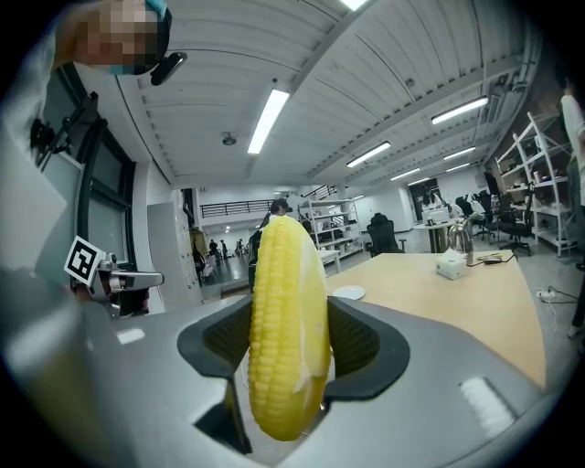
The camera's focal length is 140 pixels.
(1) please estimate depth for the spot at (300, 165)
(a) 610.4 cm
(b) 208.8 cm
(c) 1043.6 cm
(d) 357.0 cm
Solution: d
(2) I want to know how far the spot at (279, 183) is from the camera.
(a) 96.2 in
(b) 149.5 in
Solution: b
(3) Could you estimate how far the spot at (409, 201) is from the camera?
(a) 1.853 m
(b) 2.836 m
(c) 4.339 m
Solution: c
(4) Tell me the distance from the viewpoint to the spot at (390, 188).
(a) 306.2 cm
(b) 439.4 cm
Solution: b
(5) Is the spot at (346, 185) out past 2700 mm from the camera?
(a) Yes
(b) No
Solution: a
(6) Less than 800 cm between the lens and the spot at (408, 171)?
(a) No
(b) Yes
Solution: b
